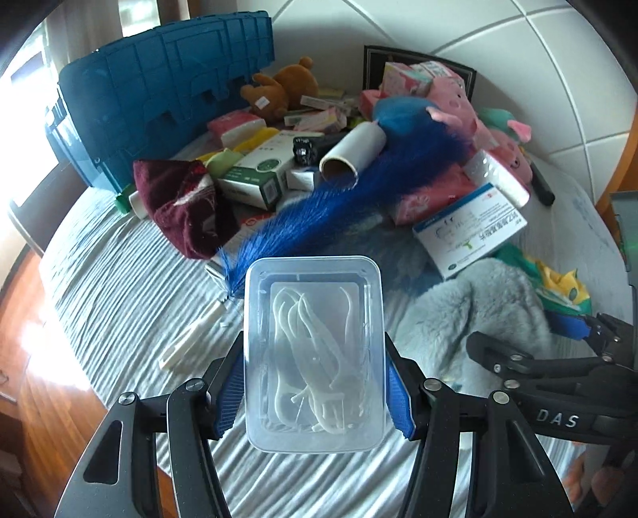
<question>Could you estimate how far the surface at (x=402, y=95) is from the camera (cm)?</question>
<answer>Looking through the camera, the surface at (x=402, y=95) is about 29.9 centimetres away.</answer>
<question>Work out how far the surface at (x=318, y=316) is from the camera's viewpoint. In cm, please.</question>
<answer>The scene depth at the surface at (x=318, y=316) is 12.2 centimetres.</answer>
<question>Estimate how far from the lens the surface at (x=173, y=199) is. In cm, please.</question>
<answer>From the look of it, the surface at (x=173, y=199) is 26.1 centimetres from the camera.</answer>
<question>Where along the depth axis is the surface at (x=322, y=120), counting from the camera (cm)?</question>
<answer>From the viewpoint of this photo, the surface at (x=322, y=120) is 34.1 centimetres away.</answer>
<question>Camera distance of the surface at (x=321, y=376) (cm)?</question>
<answer>The surface at (x=321, y=376) has a depth from the camera of 10.7 centimetres.</answer>
<question>Does the surface at (x=349, y=351) lie farther from the camera than the surface at (x=457, y=426)?</question>
<answer>Yes</answer>
<question>Could you work out the distance between the surface at (x=457, y=426) and the surface at (x=318, y=316) (cm)?</question>
<answer>The distance of the surface at (x=457, y=426) from the surface at (x=318, y=316) is about 8.3 centimetres.</answer>
